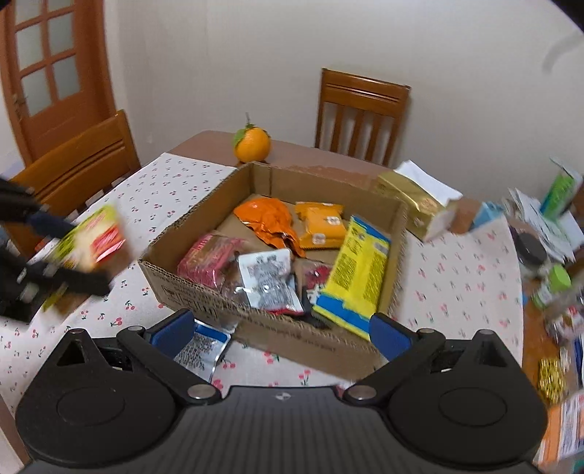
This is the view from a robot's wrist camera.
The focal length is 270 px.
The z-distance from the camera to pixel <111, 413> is 3.9 centimeters.
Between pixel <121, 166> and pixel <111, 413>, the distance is 66.2 centimeters.
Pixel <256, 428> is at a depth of 4.3 centimeters.
